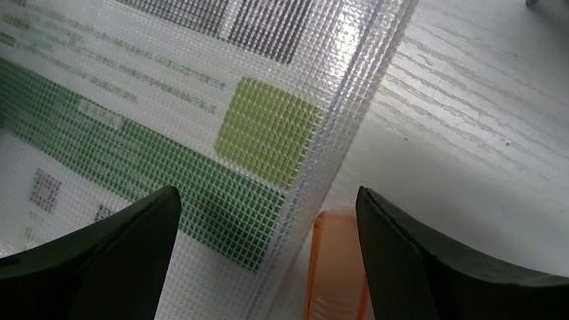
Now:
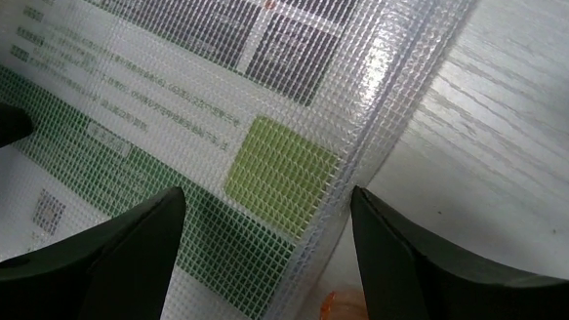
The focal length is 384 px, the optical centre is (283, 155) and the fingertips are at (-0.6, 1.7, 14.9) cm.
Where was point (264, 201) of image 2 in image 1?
[254, 155]
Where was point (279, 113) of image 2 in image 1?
[262, 73]
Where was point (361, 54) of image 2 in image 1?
[335, 11]
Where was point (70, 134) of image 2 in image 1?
[62, 112]
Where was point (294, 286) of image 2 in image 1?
[287, 232]
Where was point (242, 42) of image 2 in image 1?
[223, 10]
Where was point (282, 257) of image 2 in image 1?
[275, 205]
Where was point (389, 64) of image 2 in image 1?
[361, 19]
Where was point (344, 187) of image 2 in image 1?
[328, 135]
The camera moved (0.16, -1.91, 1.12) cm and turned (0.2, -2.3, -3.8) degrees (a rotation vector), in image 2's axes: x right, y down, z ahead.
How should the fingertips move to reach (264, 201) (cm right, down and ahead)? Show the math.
Match in image 1: (254, 155)
Lens distortion: small
Without the rotation = (254, 155) rotated by (-0.2, 2.3, 3.8) degrees = (269, 155)
Parallax in y = 155 - 201 = -46 px
Pixels from centre = 155 - 155 = 0 px
Depth = (focal length * move down - pixels from centre * move ahead) / parallax = (384 * (-1.91) - 0 * 1.12) / (-46) = (-733.44 - 0) / (-46) = -733.44 / (-46) = 15.9 cm
Right of the camera = (x - centre x) * depth / focal length = (264 - 283) * 15.9 / 384 = -0.8 cm
Down from the camera = (y - centre y) * depth / focal length = (201 - 155) * 15.9 / 384 = 1.9 cm
Offset = (right, down, depth) - fingertips = (-0.8, 1.9, 15.9) - (-0.6, 1.7, 14.9) = (-0.2, 0.2, 1.0) cm
Would the fingertips close on that exact spot? yes
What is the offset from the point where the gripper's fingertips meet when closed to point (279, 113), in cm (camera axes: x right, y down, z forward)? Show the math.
Match in image 1: (262, 73)
Lens distortion: small
Without the rotation = (262, 73) rotated by (-0.2, 2.3, 3.8) degrees = (283, 74)
Parallax in y = 74 - 113 = -39 px
Pixels from centre = 74 - 155 = -81 px
Depth = (focal length * move down - pixels from centre * move ahead) / parallax = (384 * (-1.91) - (-81) * 1.12) / (-39) = (-733.44 - (-90.72)) / (-39) = -642.72 / (-39) = 16.5 cm
Right of the camera = (x - centre x) * depth / focal length = (279 - 283) * 16.5 / 384 = -0.2 cm
Down from the camera = (y - centre y) * depth / focal length = (113 - 155) * 16.5 / 384 = -1.8 cm
Offset = (right, down, depth) - fingertips = (-0.2, -1.8, 16.5) - (-0.6, 1.7, 14.9) = (0.4, -3.5, 1.6) cm
Would the fingertips close on that exact spot? no
